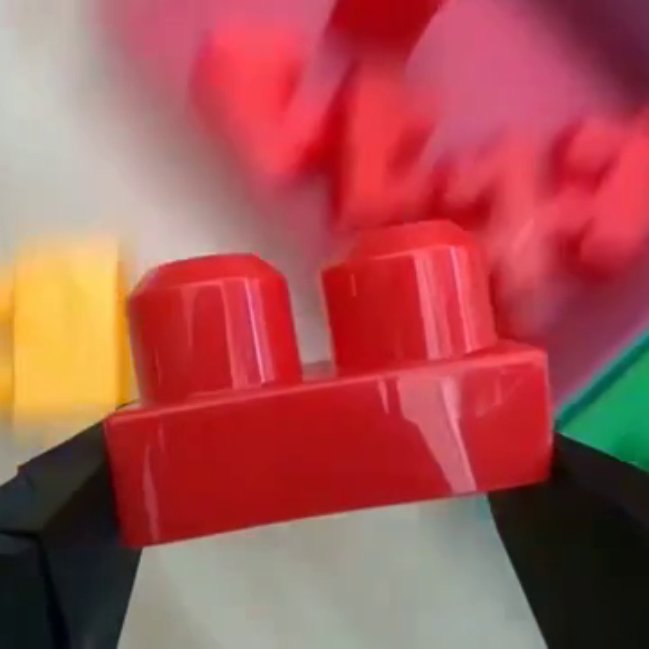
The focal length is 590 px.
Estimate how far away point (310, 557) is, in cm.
23.7
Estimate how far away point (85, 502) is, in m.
0.069
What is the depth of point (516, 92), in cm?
26.5
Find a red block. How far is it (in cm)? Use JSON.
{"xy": [256, 442], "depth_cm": 7.3}
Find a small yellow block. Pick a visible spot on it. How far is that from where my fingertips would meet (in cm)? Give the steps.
Where the fingertips would meet: at (332, 426), depth ≈ 10.9 cm
Small yellow block: at (54, 296), depth ≈ 21.0 cm
Ahead = object depth - fingertip depth = 21.0 - 10.9 = 10.1 cm
Right of the fingertips ≈ -9.0 cm
Down from the fingertips ≈ -2.9 cm
Straight-line distance = sqrt(ahead^2 + right^2 + down^2) = sqrt(10.1^2 + (-9.0)^2 + (-2.9)^2) = 13.8 cm
